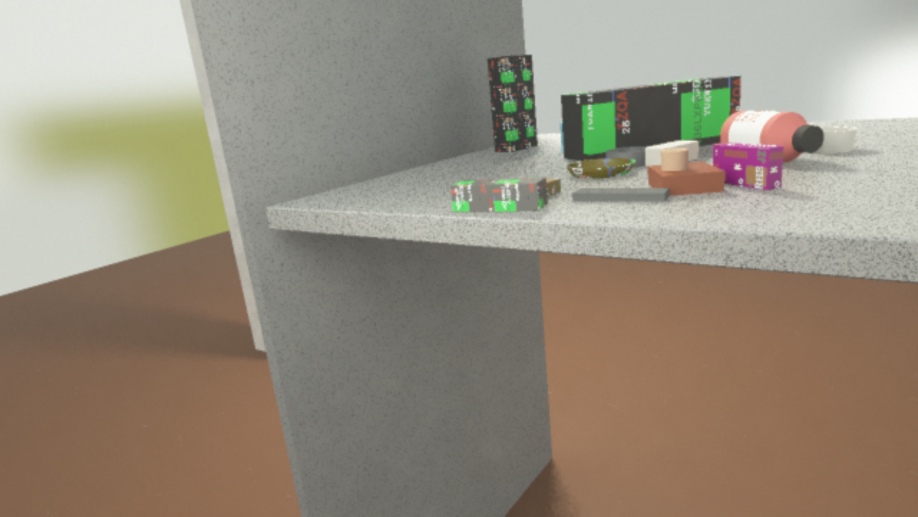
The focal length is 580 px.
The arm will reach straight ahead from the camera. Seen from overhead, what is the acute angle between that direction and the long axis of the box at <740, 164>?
17°
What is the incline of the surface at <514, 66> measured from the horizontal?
90°
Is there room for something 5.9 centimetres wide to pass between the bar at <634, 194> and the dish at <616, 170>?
yes
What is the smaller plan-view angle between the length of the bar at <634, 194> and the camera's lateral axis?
30°
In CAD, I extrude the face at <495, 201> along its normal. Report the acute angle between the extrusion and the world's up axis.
90°
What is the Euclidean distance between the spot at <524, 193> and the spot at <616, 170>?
18.3 centimetres
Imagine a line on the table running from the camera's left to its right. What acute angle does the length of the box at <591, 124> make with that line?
17°
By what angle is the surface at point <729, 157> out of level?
90°
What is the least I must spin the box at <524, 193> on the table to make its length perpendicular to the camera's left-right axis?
64°
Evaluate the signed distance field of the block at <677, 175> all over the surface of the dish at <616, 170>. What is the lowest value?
6.1 centimetres
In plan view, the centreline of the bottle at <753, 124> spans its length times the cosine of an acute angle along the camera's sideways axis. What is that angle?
76°
